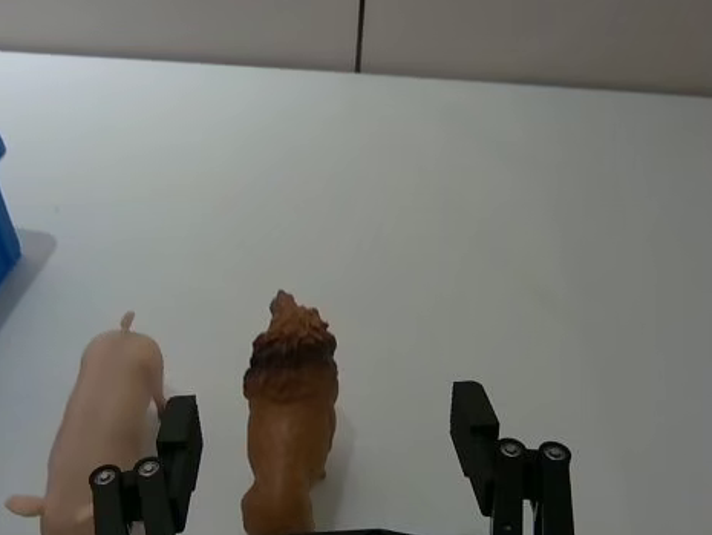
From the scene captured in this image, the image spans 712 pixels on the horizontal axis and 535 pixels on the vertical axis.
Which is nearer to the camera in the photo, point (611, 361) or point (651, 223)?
point (611, 361)

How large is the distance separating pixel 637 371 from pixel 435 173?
0.178 metres

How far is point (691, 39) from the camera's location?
1.599 ft

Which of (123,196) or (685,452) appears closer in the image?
(685,452)

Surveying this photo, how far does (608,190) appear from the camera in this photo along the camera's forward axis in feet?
1.327

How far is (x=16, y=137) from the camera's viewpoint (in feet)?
1.346

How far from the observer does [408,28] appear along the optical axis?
19.39 inches

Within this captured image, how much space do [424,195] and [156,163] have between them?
180mm

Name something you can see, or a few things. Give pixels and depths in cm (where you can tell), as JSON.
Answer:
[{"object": "shaggy reddish-brown lion", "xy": [288, 410]}, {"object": "pale pink pig", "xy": [98, 443], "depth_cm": 19.3}]

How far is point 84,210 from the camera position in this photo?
35.6 centimetres

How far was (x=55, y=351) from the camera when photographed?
10.84 inches

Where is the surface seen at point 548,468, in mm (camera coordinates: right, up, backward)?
(46, -49, -151)

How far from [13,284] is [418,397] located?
0.217 meters

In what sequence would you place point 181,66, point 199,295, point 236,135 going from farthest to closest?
point 181,66 > point 236,135 > point 199,295

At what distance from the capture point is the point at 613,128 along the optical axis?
0.467m

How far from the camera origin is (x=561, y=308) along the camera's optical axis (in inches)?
12.65

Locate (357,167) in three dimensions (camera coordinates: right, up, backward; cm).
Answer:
(0.0, 6.8, -40.7)

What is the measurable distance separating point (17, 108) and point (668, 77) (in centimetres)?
52.2
